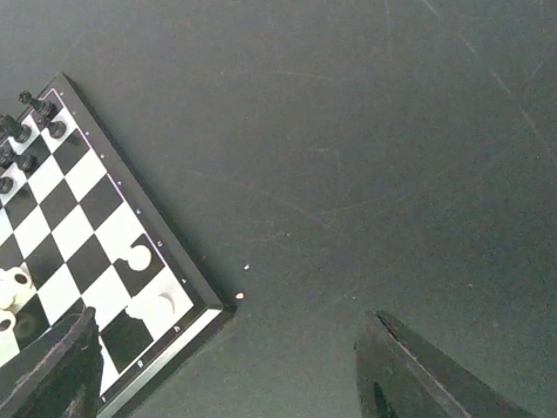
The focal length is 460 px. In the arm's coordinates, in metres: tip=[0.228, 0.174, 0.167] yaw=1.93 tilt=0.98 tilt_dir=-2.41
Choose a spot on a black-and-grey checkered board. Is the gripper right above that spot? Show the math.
Black-and-grey checkered board: pixel (74, 213)
Where the gripper would land: (380, 368)
Offset right in the image ≈ -0.204 m
Offset up in the image ≈ 0.110 m
Image right, in the arm's axes = (cos(yaw), sin(yaw)) = (cos(1.93), sin(1.93)) = (-0.352, 0.936)
Image up, in the arm's axes = (-sin(yaw), cos(yaw)) = (-0.936, -0.352)
Move = offset right * image right + offset up * image up = -0.204 * (-0.352, 0.936) + 0.110 * (-0.936, -0.352) = (-0.031, -0.230) m
Target = tip + move = (0.228, 0.174) + (-0.031, -0.230) = (0.197, -0.056) m
Length of the move = sqrt((-0.031)^2 + (-0.230)^2) = 0.232 m
Lined up (within 0.02 m)? 0.232 >= 0.02, so no
